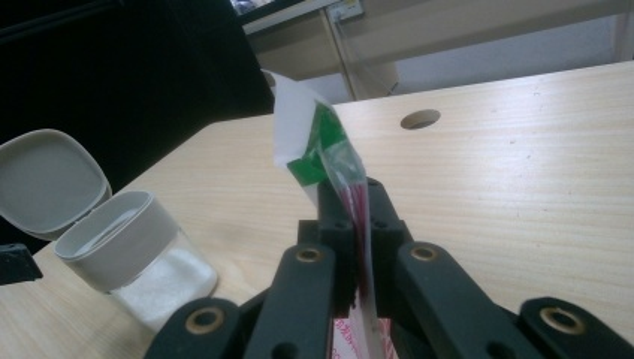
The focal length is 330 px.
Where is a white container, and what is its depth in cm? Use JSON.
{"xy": [124, 247], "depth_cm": 23.1}
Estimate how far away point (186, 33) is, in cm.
131.0
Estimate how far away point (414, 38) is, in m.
1.475
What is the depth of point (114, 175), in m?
1.182
